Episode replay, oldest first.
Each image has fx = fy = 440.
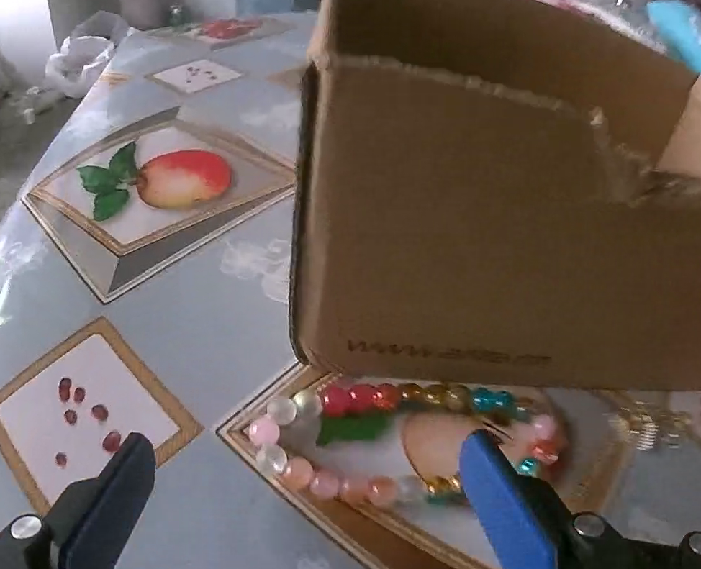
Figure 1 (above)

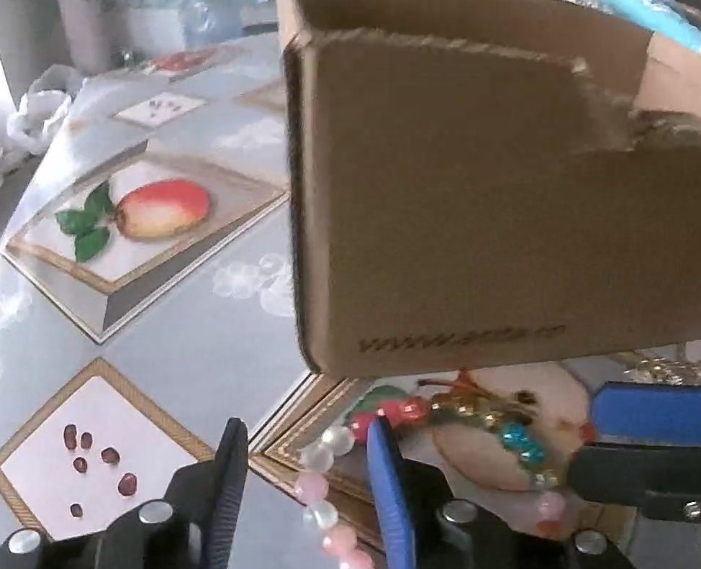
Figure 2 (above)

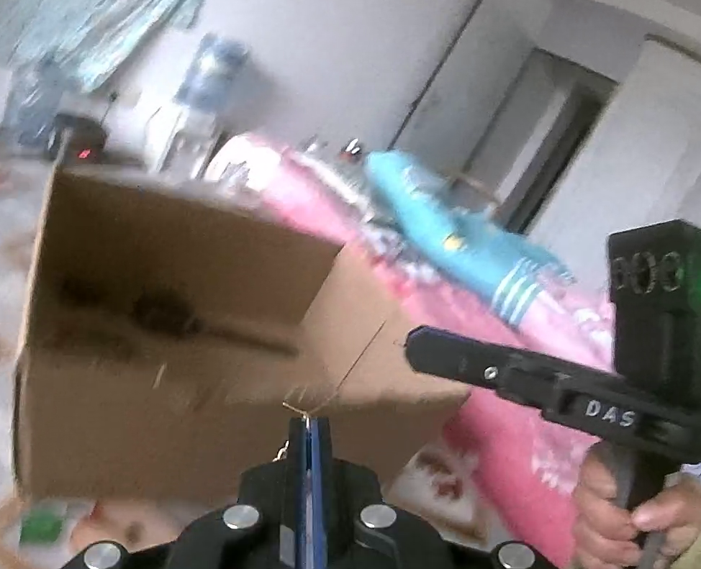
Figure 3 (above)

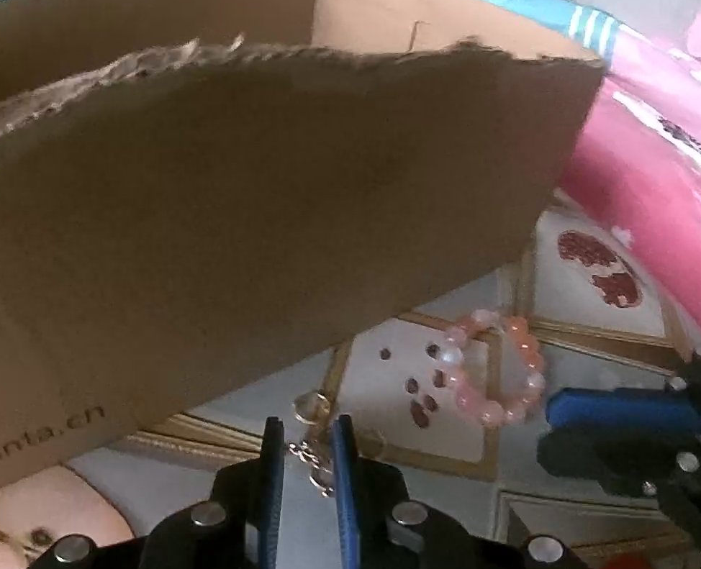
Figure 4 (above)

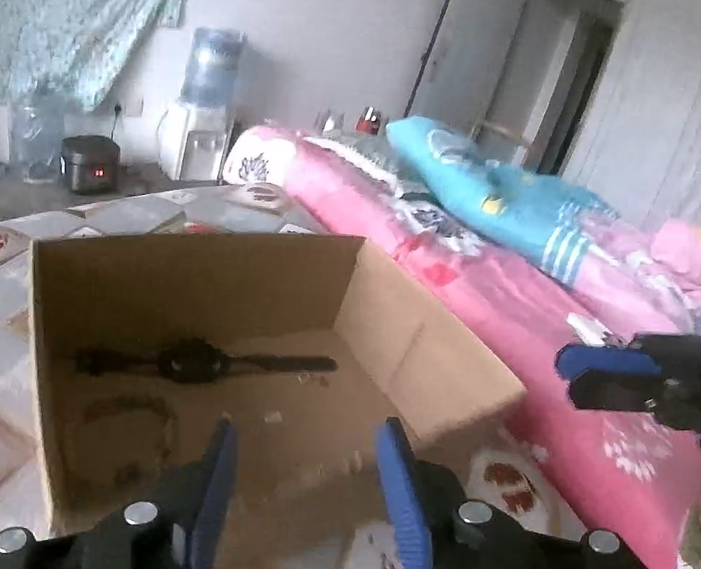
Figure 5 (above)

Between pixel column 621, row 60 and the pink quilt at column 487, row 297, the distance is 284.9 cm.
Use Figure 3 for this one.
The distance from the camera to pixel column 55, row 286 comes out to 30.4 cm.
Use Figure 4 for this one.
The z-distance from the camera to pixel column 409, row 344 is 17.4 cm.
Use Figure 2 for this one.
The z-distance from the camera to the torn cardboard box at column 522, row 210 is 10.8 cm.
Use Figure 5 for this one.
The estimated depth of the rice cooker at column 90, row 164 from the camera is 154.2 cm.
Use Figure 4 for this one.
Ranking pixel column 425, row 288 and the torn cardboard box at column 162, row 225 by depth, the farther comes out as pixel column 425, row 288.
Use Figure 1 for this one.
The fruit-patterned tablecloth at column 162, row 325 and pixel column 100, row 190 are 10.5 cm apart.
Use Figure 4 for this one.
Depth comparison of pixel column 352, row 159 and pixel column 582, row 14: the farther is pixel column 582, row 14.
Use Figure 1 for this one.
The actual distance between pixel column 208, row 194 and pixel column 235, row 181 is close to 1.6 cm.
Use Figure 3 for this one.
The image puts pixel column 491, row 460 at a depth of 48.2 cm.
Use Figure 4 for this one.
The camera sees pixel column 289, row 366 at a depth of 15.7 cm.
